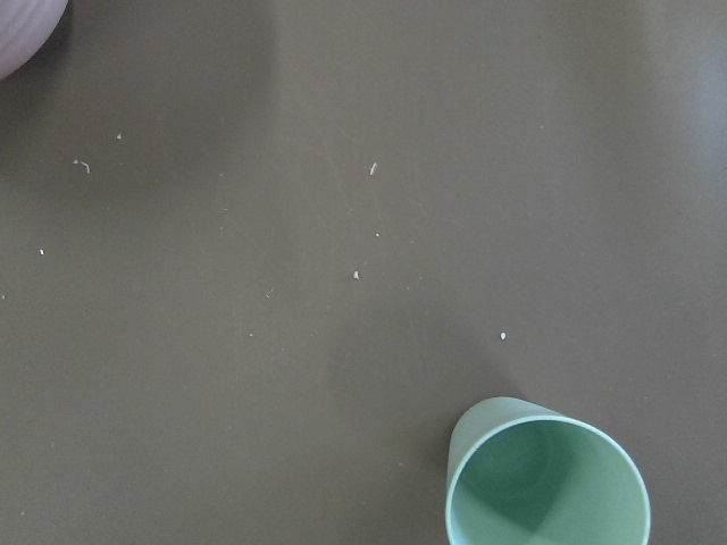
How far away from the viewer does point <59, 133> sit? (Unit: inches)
That's 12.3 in.

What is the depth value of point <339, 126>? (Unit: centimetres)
Depth: 30.5 cm.

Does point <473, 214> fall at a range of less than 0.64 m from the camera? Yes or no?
yes

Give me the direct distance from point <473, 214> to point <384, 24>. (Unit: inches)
Looks like 4.8 in.

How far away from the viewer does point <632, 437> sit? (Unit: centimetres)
I'd say 29.1 cm.

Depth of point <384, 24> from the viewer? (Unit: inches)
Approximately 12.0 in.

